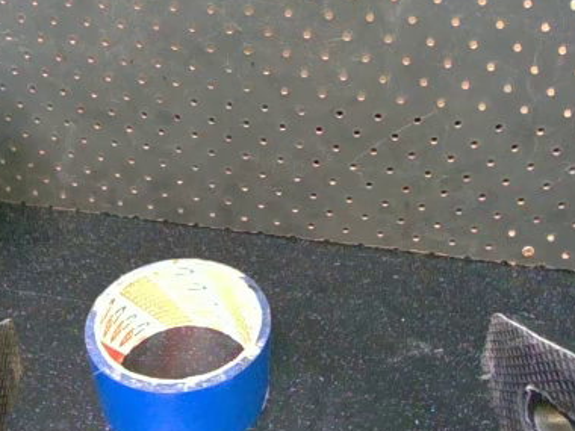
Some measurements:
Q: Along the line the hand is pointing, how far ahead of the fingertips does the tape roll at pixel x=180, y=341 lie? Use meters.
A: 0.141
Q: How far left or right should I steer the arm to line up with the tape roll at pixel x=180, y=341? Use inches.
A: 1.8 to the left
